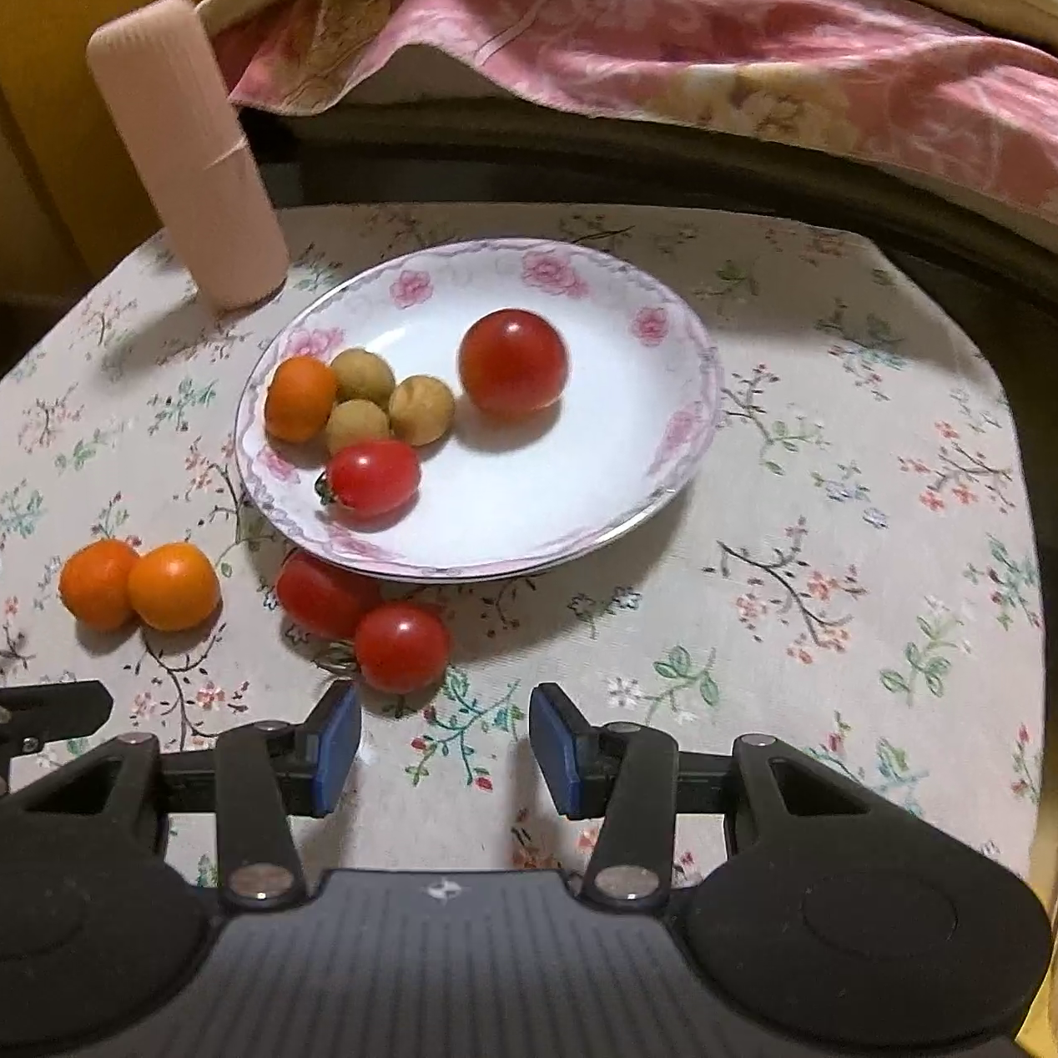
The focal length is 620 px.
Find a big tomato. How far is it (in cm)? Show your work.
Location: (511, 360)
Edges: (481, 318), (543, 411)
Size in pixels = sqrt((543 - 481)^2 + (411 - 318)^2) = 112 px
Real size ≈ 4.1 cm
Distance = focal length * real size / size in pixels = 620 * 4.1 / 112 = 22.7 cm
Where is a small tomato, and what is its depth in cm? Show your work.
Location: (371, 478)
Edges: (320, 500), (416, 458)
Size in pixels = sqrt((416 - 320)^2 + (500 - 458)^2) = 105 px
Real size ≈ 3.6 cm
Distance = focal length * real size / size in pixels = 620 * 3.6 / 105 = 21.3 cm
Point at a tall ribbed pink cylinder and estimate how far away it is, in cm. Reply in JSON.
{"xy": [186, 148], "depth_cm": 23.9}
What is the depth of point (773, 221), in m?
0.23
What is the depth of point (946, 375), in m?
0.21
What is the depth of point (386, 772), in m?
0.18
